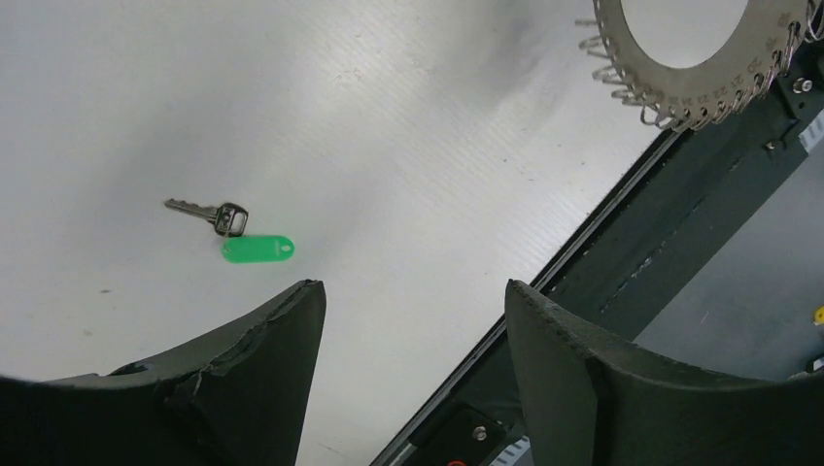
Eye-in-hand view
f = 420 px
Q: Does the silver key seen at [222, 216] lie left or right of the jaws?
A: left
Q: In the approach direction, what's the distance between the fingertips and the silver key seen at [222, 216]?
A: approx. 11.7 cm
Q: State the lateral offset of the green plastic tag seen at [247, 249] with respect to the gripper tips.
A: 11.8 cm left
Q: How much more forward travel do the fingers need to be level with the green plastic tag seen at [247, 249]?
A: approx. 9.8 cm
